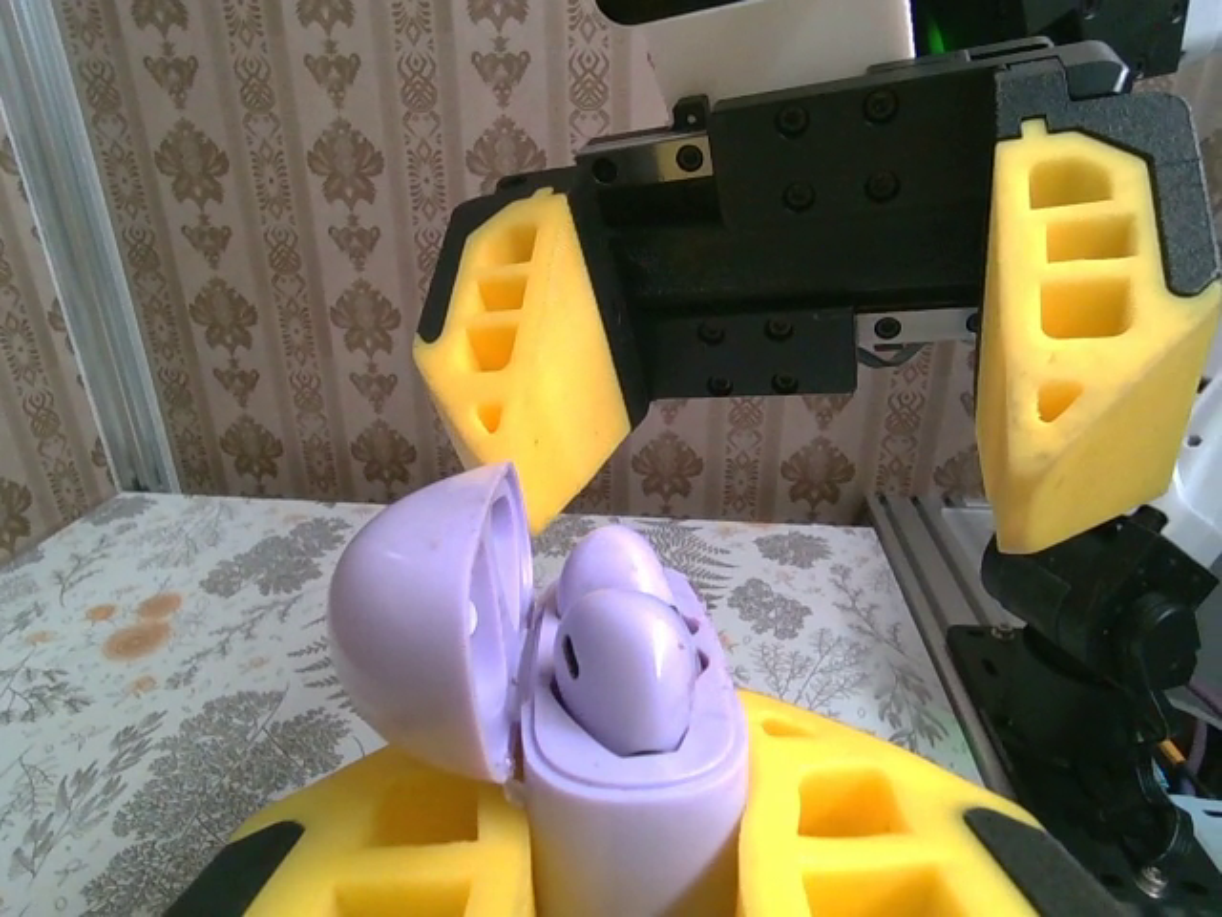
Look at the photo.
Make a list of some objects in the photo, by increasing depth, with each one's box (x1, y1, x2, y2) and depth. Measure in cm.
1. purple wireless earbud: [554, 588, 699, 757], 6.2 cm
2. purple wireless earbud: [556, 525, 674, 619], 7.5 cm

